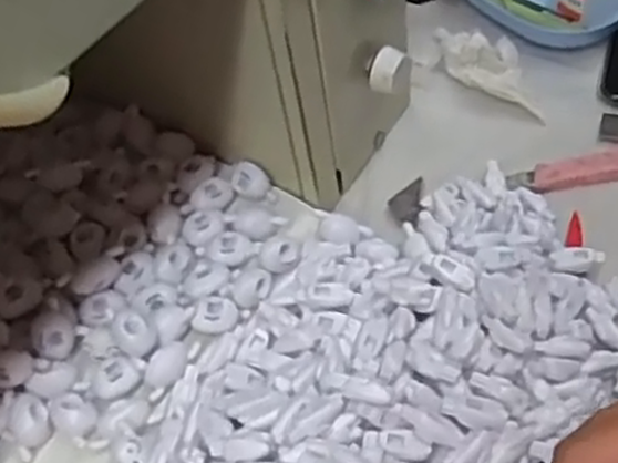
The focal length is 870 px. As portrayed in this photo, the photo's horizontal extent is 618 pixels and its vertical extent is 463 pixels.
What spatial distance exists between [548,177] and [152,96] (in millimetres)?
236

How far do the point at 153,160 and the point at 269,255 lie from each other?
9.7 cm

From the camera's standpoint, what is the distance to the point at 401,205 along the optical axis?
1.641 feet

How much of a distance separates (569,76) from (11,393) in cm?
37.1

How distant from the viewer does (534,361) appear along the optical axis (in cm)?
41.2

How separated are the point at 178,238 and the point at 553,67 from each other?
26.5 cm

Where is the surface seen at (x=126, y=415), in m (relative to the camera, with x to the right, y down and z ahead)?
(-0.082, 0.083, 0.420)

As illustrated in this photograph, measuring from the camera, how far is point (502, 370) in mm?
412

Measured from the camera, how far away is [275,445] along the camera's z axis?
1.239ft

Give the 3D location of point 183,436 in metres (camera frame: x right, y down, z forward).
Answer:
(-0.055, 0.091, 0.409)

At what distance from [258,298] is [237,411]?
0.068m

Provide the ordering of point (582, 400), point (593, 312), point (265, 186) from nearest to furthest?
point (582, 400), point (593, 312), point (265, 186)

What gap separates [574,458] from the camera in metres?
0.293

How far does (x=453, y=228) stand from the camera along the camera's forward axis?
1.549 ft

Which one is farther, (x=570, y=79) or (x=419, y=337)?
(x=570, y=79)

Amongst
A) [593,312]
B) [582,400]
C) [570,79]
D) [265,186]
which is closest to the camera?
[582,400]

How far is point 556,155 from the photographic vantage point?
1.677ft

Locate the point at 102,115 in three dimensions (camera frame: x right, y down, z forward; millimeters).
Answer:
(-121, -69, 529)

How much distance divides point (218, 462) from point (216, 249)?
0.120 meters

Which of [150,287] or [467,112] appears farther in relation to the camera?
[467,112]

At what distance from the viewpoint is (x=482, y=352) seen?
1.369 ft

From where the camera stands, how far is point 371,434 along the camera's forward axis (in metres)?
0.380

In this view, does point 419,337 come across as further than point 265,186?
No
